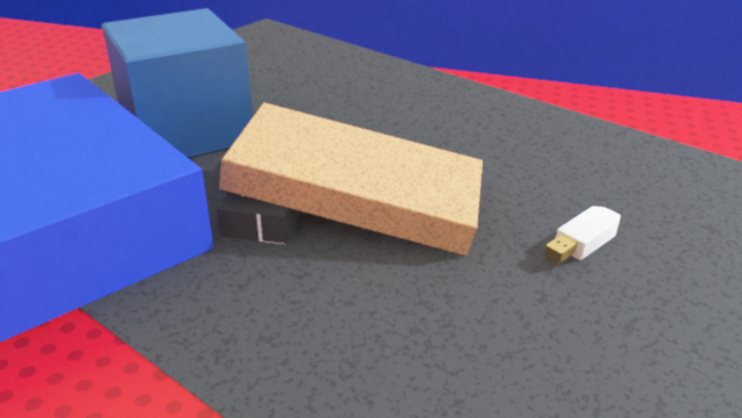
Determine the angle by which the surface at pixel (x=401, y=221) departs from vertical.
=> 0 degrees
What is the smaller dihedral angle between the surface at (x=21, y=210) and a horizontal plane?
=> 0 degrees
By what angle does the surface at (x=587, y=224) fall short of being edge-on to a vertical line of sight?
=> 90 degrees
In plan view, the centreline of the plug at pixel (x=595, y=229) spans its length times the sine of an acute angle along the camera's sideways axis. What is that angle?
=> 48 degrees
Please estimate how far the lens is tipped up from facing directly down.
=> 56 degrees
